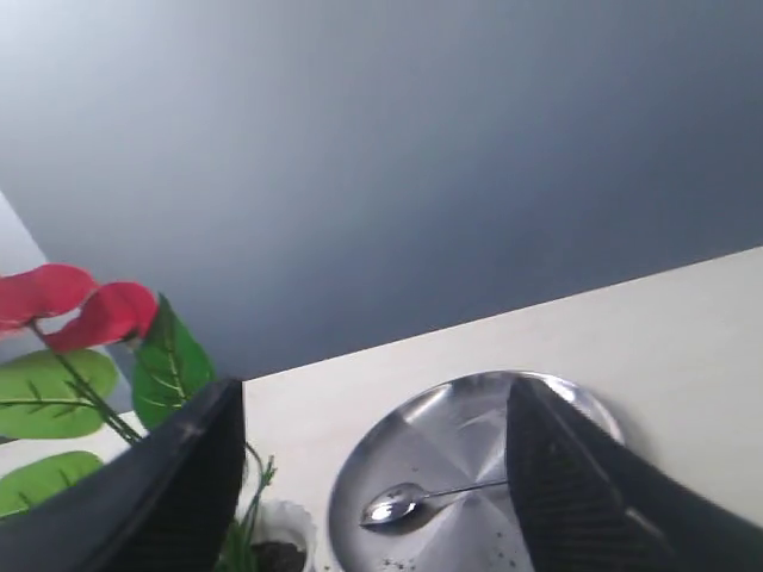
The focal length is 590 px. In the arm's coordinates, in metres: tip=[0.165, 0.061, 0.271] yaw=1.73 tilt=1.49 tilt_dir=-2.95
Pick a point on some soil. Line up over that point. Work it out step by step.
Soil: pixel (266, 553)
Where the gripper would land: below the picture
Error right in the picture ≈ -0.189 m
Error up in the picture ≈ 0.203 m
Picture right, in the arm's axes = (cos(yaw), sin(yaw)) = (cos(1.73), sin(1.73)) = (-0.159, 0.987)
Picture up, in the arm's axes = (-sin(yaw), cos(yaw)) = (-0.987, -0.159)
Move = error right * picture right + error up * picture up = -0.189 * (-0.159, 0.987) + 0.203 * (-0.987, -0.159) = (-0.170, -0.219) m
Target = tip + move = (0.165, 0.061) + (-0.170, -0.219) = (-0.005, -0.158) m
Distance to move = sqrt((-0.170)^2 + (-0.219)^2) = 0.277 m
Lined up to begin with (within 0.02 m)? 0.277 >= 0.02, so no
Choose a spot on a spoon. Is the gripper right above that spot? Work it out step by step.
Spoon: pixel (398, 501)
Where the gripper would land: below the picture
Error right in the picture ≈ -0.110 m
Error up in the picture ≈ 0.277 m
Picture right, in the arm's axes = (cos(yaw), sin(yaw)) = (cos(1.73), sin(1.73)) = (-0.159, 0.987)
Picture up, in the arm's axes = (-sin(yaw), cos(yaw)) = (-0.987, -0.159)
Move = error right * picture right + error up * picture up = -0.110 * (-0.159, 0.987) + 0.277 * (-0.987, -0.159) = (-0.256, -0.153) m
Target = tip + move = (0.165, 0.061) + (-0.256, -0.153) = (-0.091, -0.092) m
Distance to move = sqrt((-0.256)^2 + (-0.153)^2) = 0.298 m
Lined up (within 0.02 m)? 0.298 >= 0.02, so no
